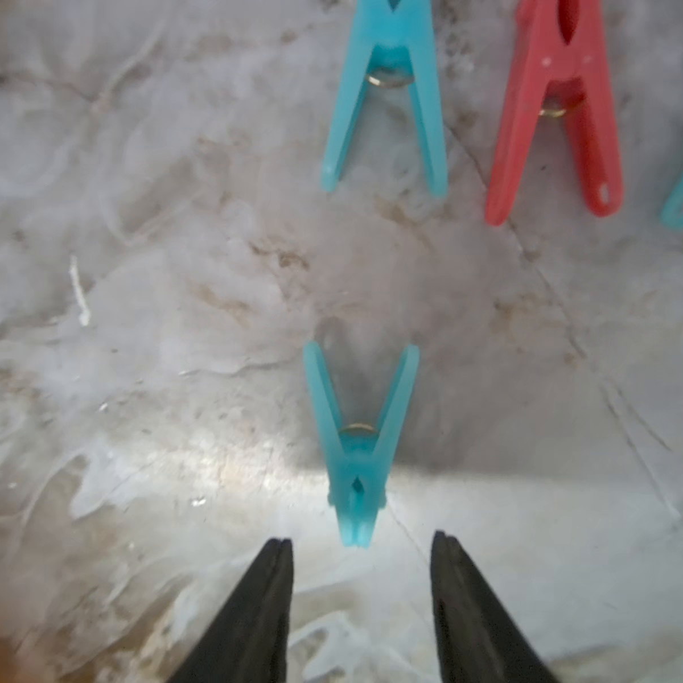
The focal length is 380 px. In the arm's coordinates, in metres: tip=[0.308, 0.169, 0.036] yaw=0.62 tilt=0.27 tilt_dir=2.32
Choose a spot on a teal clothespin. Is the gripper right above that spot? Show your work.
Teal clothespin: at (358, 437)
Where the gripper would land: (368, 524)
Gap right in the picture ≈ -0.004 m
Gap up in the picture ≈ 0.022 m
Picture right, in the arm's axes = (cos(yaw), sin(yaw)) = (cos(0.62), sin(0.62)) = (0.814, 0.581)
Picture up, in the arm's axes = (-sin(yaw), cos(yaw)) = (-0.581, 0.814)
Move = gap right × picture right + gap up × picture up = -0.004 × (0.814, 0.581) + 0.022 × (-0.581, 0.814) = (-0.016, 0.016) m
Goal = tip + move = (0.308, 0.169) + (-0.016, 0.016) = (0.292, 0.185) m
Length of the move = √((-0.016)² + 0.016²) = 0.023 m
Lined up (within 0.02 m)? 0.023 ≥ 0.02, so no
